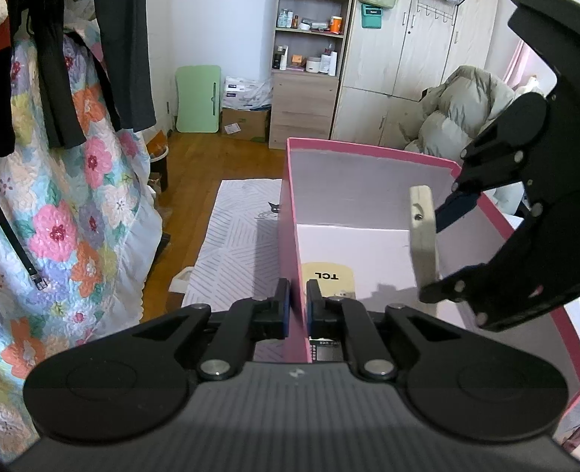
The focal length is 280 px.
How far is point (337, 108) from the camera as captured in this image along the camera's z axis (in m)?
1.798

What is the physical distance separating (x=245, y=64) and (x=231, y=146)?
66.3 cm

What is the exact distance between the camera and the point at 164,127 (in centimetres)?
197.9

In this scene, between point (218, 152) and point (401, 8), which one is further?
point (218, 152)

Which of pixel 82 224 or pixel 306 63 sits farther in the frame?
pixel 306 63

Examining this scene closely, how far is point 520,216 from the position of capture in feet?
2.674

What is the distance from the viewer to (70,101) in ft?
1.663

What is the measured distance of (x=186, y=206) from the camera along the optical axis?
144.3cm

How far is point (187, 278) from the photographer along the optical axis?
1066 millimetres

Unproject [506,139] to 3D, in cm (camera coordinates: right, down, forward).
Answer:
(13.0, -5.6, 12.3)

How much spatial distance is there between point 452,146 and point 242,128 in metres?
1.593

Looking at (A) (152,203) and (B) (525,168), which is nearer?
(B) (525,168)

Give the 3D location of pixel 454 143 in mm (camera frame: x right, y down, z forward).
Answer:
(607, -336, 861)

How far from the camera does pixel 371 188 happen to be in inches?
11.60

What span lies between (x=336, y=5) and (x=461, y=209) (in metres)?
2.030

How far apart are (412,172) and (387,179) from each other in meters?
0.030

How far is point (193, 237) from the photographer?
4.210 ft
